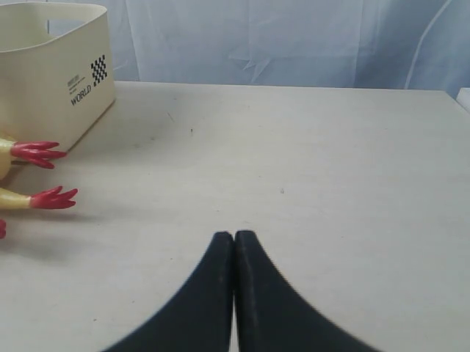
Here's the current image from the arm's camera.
Looking at the image, how far left or right of the fingertips is the small chicken, in m?
=> 0.184 m left
Depth reading at the small chicken, in m?
=> 0.343 m
